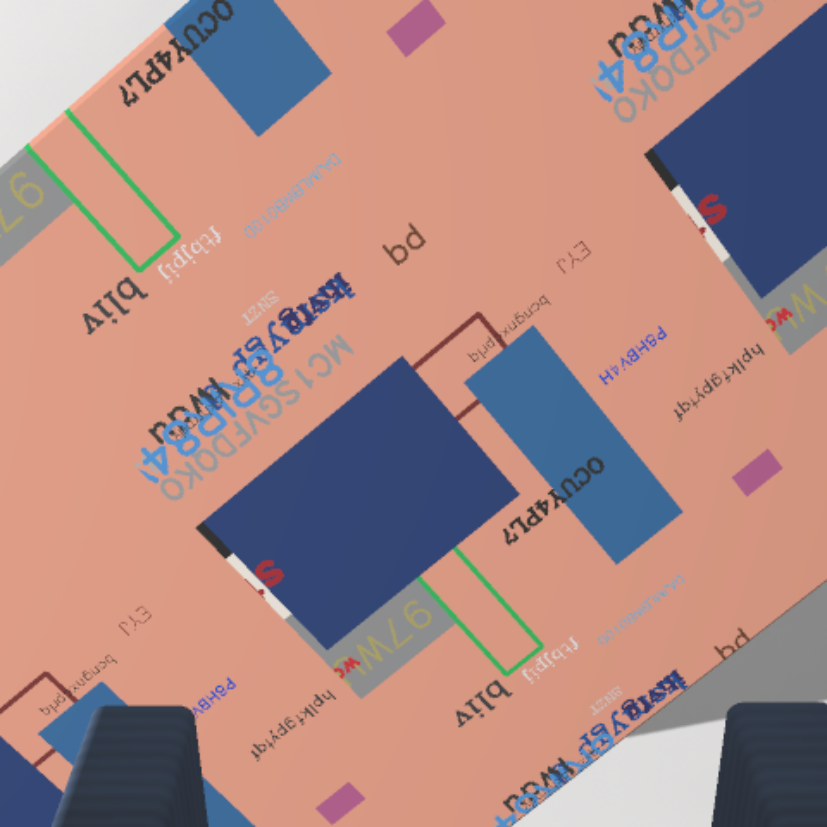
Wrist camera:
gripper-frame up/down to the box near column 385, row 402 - 1 centimeter up
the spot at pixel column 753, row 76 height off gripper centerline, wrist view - 5 centimeters up
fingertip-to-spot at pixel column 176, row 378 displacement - 4 centimeters to the left, then 1 centimeter up, then 6 centimeters forward
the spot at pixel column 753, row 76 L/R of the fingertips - Right
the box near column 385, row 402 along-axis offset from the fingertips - 7 centimeters
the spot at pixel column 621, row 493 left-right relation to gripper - Right
